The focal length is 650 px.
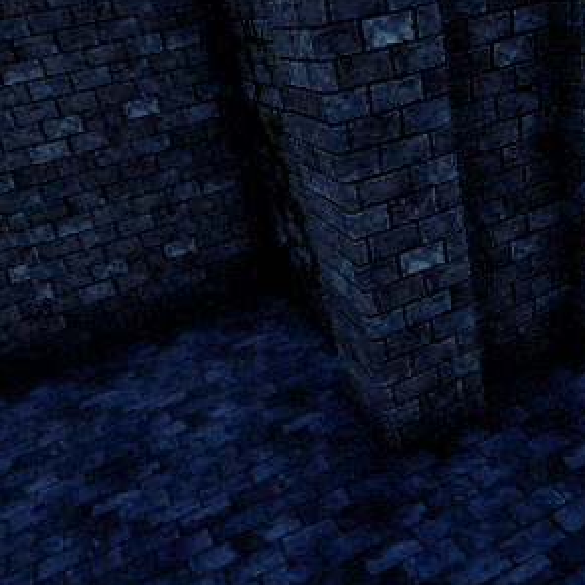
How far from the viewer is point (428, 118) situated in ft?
12.8

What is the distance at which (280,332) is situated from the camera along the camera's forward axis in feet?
22.0

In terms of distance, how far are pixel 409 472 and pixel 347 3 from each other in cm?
314

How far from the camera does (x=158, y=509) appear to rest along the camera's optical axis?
16.0 feet

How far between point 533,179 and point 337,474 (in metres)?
2.60

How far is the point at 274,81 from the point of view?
537 cm

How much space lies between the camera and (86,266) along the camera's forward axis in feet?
22.4

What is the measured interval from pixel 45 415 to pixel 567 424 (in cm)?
453

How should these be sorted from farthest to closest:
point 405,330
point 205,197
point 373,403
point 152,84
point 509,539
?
1. point 205,197
2. point 152,84
3. point 373,403
4. point 405,330
5. point 509,539

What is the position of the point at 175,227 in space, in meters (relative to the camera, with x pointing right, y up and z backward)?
(-1.25, 0.73, -7.01)

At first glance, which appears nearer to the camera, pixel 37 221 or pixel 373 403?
pixel 373 403

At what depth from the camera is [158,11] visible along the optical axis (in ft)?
20.1

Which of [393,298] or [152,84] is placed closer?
[393,298]

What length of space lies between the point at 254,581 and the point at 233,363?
2488mm

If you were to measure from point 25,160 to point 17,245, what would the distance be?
0.86m

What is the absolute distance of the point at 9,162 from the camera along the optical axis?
6.21m

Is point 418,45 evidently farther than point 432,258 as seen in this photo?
No

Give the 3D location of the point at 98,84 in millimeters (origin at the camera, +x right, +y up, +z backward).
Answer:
(-1886, 2057, -6204)

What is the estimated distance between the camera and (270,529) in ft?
14.7

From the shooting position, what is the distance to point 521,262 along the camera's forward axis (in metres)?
4.96

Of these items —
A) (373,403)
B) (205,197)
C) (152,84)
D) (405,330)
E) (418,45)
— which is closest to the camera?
(418,45)

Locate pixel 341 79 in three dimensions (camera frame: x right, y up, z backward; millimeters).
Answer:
(285, 1239, -3610)

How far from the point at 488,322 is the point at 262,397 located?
2049 mm
